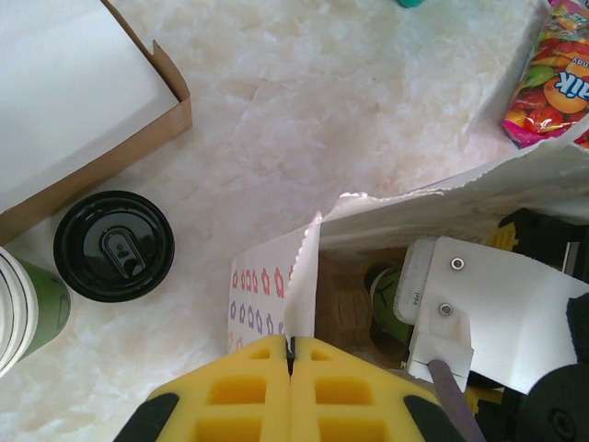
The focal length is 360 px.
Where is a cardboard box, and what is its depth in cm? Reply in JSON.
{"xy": [21, 216], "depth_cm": 27.8}
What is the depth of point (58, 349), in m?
0.30
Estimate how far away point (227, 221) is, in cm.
35.0
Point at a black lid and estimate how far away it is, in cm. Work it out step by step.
Pixel: (113, 244)
Opposite edges: (113, 191), (113, 301)
Size in pixels = 301 − 191 = 110 px
Actual size ≈ 8.9 cm
Depth = focal length × actual size ÷ size in pixels = 360 × 8.9 ÷ 110 = 29.1 cm
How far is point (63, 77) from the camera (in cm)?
31.2
